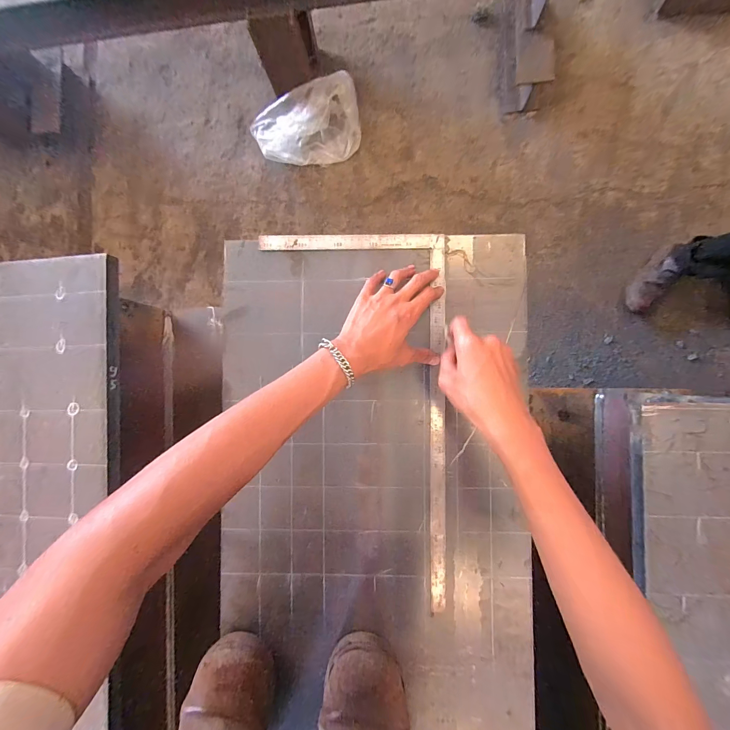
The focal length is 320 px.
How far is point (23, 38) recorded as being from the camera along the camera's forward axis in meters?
1.112

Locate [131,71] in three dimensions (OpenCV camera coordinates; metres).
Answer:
(-0.940, -1.180, 1.273)

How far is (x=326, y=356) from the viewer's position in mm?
332

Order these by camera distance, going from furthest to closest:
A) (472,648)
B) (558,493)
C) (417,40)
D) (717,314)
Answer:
(417,40)
(717,314)
(472,648)
(558,493)

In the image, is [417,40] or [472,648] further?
[417,40]

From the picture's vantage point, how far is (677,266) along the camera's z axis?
103.8cm

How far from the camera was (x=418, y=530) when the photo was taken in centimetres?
43.4

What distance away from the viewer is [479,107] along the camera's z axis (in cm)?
119.1

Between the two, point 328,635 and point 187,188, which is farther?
point 187,188

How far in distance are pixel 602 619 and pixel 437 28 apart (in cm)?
182.4

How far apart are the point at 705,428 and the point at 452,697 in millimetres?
483

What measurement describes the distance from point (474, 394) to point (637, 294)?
1201 mm

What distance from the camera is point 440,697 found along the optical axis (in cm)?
42.9

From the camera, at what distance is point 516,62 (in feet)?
3.714

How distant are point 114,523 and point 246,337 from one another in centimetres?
29.2

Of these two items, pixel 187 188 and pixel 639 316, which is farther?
pixel 187 188

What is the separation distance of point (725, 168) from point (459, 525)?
5.390 feet

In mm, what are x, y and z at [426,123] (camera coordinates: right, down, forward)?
(235, -917, 1202)

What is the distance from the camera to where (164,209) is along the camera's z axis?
1.272 m

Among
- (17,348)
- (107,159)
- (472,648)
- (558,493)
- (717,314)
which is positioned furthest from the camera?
(107,159)

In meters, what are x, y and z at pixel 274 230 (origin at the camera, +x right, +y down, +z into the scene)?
(-0.366, -0.541, 1.271)

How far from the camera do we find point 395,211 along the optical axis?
122.6 cm

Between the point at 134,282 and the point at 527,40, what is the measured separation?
1714mm
